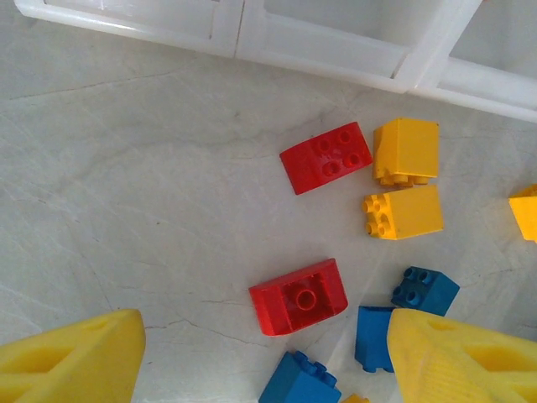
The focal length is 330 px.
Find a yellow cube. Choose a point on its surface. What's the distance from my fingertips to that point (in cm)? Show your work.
Where the fingertips would meet: pixel (266, 327), depth ≈ 9.3 cm
Yellow cube: pixel (407, 143), depth ≈ 22.0 cm
Ahead = object depth − fingertip depth = 22.0 − 9.3 = 12.7 cm
Right of the fingertips ≈ 9.6 cm
Down from the fingertips ≈ -7.5 cm
Total distance = √(ahead² + right² + down²) = √(12.7² + 9.6² + (-7.5)²) = 17.6 cm
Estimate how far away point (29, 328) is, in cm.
19.6
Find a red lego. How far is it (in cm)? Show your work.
Pixel: (297, 300)
Opposite edges: (257, 314), (342, 284)
Apparent size = √((342 − 257)² + (314 − 284)²) = 90 px
Physical size ≈ 5.9 cm
Distance = focal length × physical size ÷ apparent size = 330 × 5.9 ÷ 90 = 21.6 cm
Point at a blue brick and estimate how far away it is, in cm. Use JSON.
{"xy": [425, 290], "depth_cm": 22.1}
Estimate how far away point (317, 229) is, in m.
0.237
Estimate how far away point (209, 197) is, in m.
0.222
